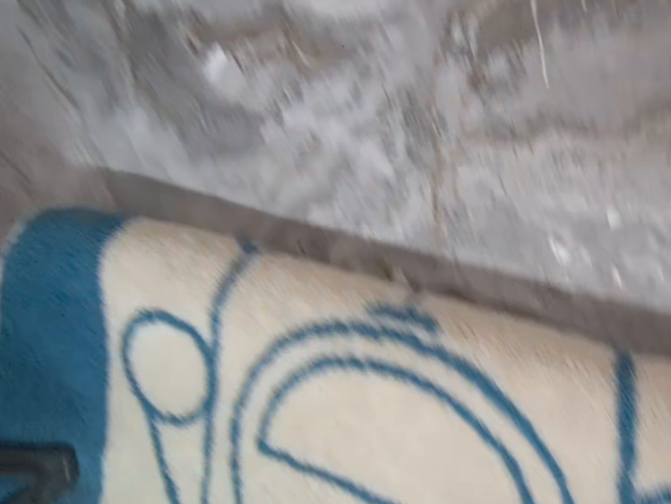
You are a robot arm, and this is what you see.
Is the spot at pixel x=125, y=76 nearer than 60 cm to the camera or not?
yes
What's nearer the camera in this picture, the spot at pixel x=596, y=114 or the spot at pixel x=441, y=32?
It's the spot at pixel x=596, y=114.
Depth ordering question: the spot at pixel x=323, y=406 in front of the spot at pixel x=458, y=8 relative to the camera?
no
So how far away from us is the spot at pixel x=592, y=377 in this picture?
It's 17.2 cm away.
